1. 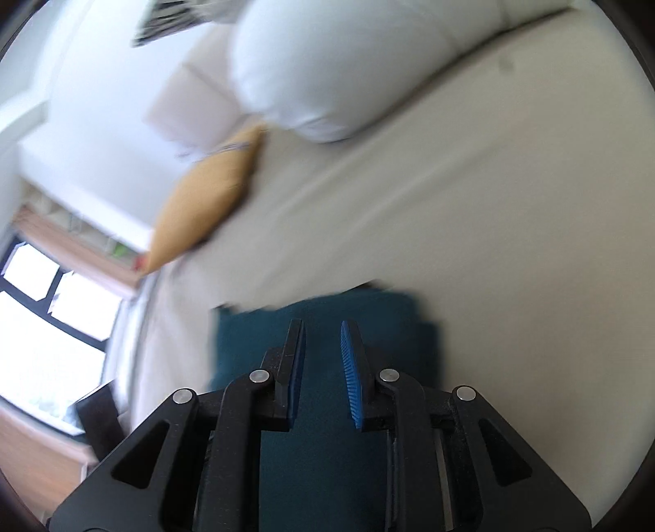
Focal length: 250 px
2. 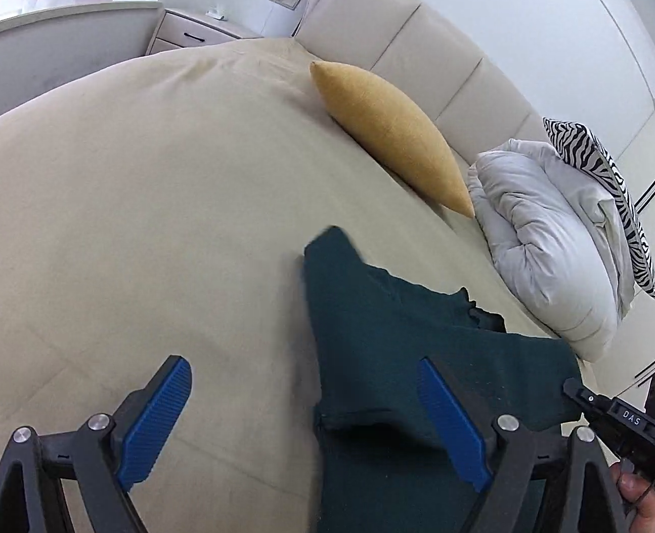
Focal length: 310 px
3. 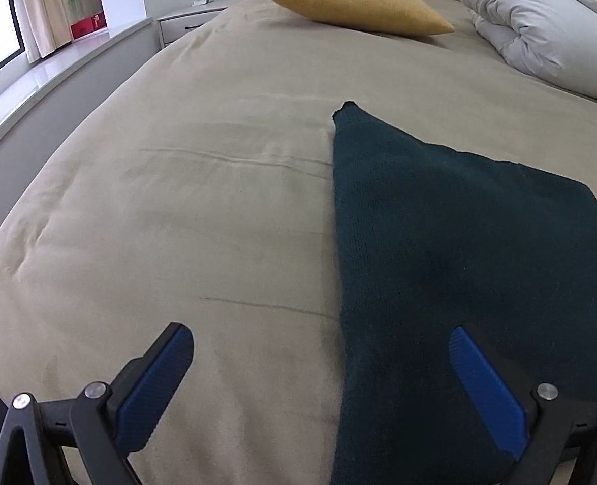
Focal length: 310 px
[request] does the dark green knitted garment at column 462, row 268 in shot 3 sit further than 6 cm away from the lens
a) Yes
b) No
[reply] a
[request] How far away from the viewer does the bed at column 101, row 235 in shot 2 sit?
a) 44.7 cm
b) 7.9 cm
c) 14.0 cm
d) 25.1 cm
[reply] c
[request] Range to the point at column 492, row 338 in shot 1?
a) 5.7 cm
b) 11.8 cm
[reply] b
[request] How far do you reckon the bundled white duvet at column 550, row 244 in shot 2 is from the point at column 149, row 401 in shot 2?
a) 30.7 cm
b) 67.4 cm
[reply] b
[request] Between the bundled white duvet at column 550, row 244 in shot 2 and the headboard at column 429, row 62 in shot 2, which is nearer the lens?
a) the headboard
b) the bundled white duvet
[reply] b
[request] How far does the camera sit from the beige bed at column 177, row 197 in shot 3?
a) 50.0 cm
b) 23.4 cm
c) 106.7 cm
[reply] b
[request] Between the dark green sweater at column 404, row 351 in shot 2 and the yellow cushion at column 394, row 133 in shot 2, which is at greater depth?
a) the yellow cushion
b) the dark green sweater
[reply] a
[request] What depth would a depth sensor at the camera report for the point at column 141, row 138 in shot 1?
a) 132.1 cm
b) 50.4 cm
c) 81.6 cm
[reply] a
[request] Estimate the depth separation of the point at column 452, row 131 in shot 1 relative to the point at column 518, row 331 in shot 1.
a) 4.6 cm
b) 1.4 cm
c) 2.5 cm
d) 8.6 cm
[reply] d
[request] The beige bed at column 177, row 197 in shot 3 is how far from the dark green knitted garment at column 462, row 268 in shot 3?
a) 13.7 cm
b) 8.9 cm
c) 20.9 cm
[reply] c
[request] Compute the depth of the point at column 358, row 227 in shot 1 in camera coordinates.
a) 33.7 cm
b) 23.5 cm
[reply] b
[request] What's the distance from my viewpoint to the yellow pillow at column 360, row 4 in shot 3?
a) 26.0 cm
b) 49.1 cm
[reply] b
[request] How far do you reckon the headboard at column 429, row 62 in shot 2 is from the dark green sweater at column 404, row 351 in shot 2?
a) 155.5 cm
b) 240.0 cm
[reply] a
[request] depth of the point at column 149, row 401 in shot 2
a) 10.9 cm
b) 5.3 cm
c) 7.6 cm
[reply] c
